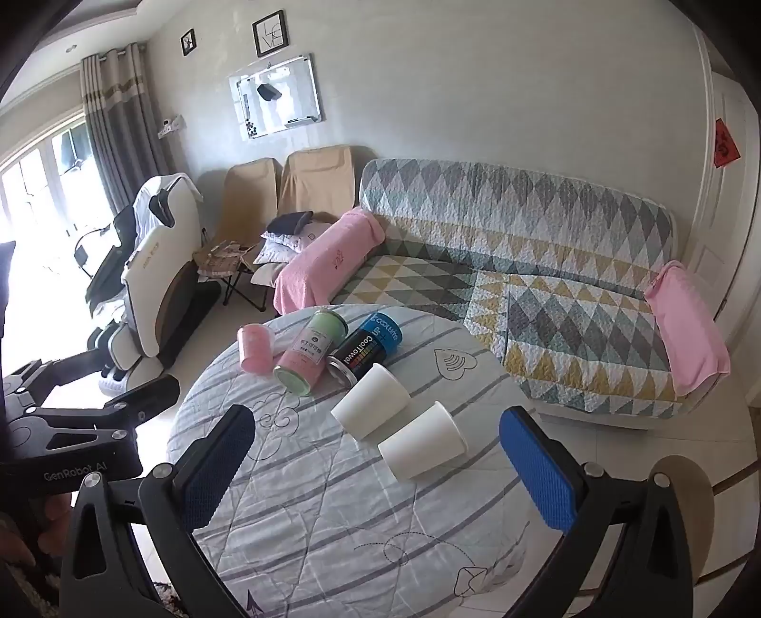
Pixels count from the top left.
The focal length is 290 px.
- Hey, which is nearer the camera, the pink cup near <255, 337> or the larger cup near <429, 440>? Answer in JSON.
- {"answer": "larger cup"}
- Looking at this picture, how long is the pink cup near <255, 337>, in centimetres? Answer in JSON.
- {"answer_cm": 8.6}
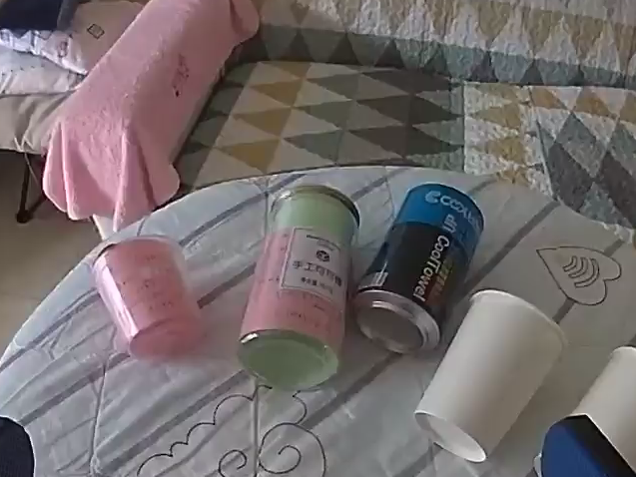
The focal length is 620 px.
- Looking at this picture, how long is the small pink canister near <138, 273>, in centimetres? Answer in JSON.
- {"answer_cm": 8.6}
